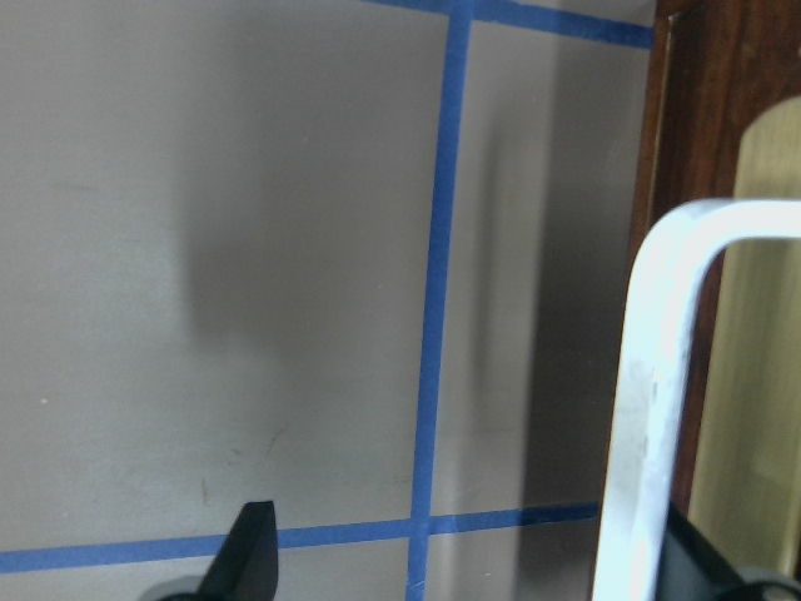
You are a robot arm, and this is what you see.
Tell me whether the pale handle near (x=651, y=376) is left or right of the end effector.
My answer: right.
